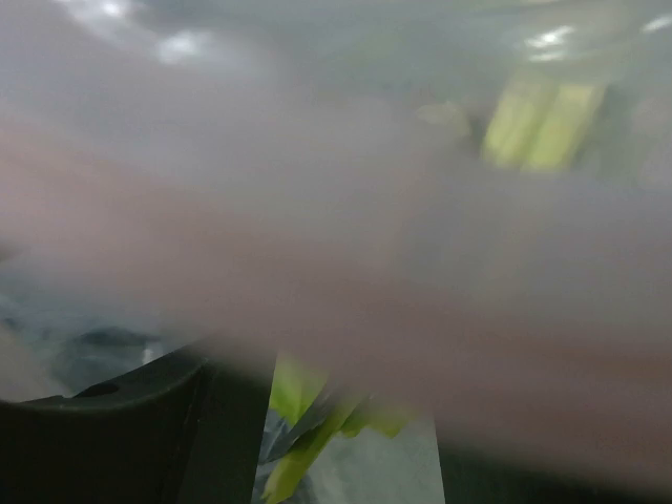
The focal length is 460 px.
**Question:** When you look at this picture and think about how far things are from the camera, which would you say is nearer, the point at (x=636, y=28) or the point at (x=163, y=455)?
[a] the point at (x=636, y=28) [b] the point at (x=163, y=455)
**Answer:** b

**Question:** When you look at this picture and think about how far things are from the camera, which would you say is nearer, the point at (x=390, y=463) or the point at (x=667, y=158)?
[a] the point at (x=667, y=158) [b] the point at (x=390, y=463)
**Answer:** a

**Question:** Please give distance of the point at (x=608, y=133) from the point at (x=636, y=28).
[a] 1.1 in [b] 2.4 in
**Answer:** b

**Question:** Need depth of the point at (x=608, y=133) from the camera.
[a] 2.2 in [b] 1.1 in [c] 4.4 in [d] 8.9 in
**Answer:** d

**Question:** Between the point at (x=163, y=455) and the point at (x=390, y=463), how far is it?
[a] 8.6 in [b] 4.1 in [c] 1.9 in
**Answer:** a

